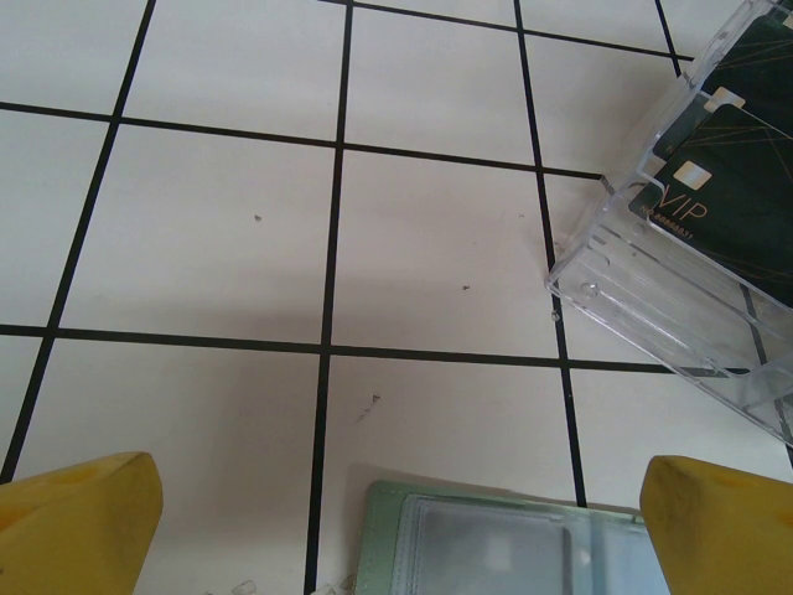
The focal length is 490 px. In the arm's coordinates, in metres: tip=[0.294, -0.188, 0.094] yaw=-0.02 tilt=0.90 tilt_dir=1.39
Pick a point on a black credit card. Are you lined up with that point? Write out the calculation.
Black credit card: pixel (731, 161)
Spot straight below the gripper: (351, 497)
Error right in the image ≈ 0.127 m
Error up in the image ≈ 0.113 m
Image right, in the arm's axes = (cos(yaw), sin(yaw)) = (cos(-0.02), sin(-0.02)) = (1.000, -0.020)
Image up, in the arm's axes = (-sin(yaw), cos(yaw)) = (0.020, 1.000)
Move = error right × image right + error up × image up = 0.127 × (1.000, -0.020) + 0.113 × (0.020, 1.000) = (0.129, 0.110) m
New position = tip + move = (0.294, -0.188) + (0.129, 0.110) = (0.423, -0.078) m
Length of the move = √(0.129² + 0.110²) = 0.170 m
Lined up (within 0.02 m)? 0.170 ≥ 0.02, so no
